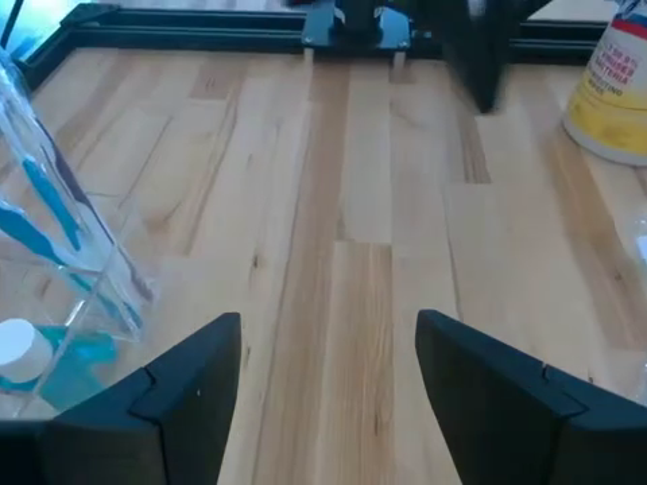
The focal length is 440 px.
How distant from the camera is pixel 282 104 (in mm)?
469

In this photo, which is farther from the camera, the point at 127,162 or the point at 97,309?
the point at 127,162

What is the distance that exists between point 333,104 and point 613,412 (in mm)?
444

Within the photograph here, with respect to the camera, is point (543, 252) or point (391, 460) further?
point (543, 252)

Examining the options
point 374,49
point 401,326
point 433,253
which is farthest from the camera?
point 374,49

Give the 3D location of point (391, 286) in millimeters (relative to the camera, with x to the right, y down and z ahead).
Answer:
(49, 32, 322)

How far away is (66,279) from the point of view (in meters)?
0.243

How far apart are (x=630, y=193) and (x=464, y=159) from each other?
0.139 meters

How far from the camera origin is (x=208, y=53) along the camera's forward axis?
1.780 ft

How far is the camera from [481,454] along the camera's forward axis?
80 mm

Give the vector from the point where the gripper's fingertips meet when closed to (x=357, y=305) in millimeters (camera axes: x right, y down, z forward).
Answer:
(21, 24, 201)

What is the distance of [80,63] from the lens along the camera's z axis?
0.523m

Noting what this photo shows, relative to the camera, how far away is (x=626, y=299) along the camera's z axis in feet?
1.050

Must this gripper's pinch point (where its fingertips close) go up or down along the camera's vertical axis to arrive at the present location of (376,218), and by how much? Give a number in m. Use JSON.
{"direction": "up", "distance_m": 0.040}

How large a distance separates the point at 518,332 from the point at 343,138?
0.238m

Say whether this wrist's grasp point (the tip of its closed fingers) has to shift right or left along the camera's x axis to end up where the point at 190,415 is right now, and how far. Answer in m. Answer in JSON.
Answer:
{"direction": "left", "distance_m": 0.023}

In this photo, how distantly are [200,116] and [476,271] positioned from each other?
1.028 ft

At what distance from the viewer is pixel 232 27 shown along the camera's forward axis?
21.96 inches

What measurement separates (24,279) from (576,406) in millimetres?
365

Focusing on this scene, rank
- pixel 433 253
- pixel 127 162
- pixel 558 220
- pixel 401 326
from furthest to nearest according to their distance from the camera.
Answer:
pixel 127 162 > pixel 558 220 > pixel 433 253 > pixel 401 326

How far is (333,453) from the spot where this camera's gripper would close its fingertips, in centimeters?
17.0

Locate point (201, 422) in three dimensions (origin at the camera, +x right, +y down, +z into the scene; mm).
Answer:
(-20, 30, 71)

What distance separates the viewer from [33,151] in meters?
0.239

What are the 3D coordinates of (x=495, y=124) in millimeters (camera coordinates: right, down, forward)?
(172, -119, 452)

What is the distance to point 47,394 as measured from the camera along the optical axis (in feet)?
0.665

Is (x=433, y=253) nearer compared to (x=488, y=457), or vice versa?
(x=488, y=457)

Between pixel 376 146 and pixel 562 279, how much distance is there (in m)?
0.198
